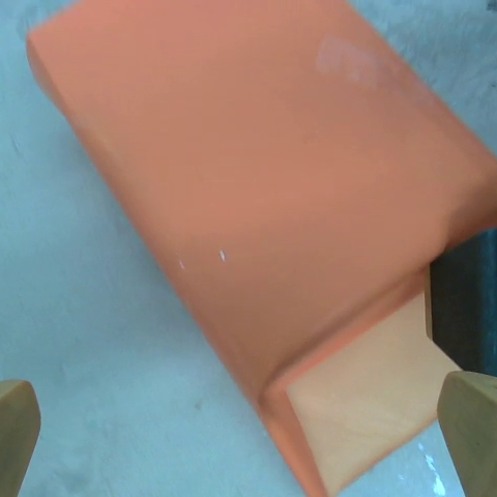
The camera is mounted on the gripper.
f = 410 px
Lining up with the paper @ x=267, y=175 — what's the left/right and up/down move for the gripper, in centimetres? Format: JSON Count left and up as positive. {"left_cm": -1.4, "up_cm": 2.3}
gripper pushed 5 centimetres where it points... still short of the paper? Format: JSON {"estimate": true}
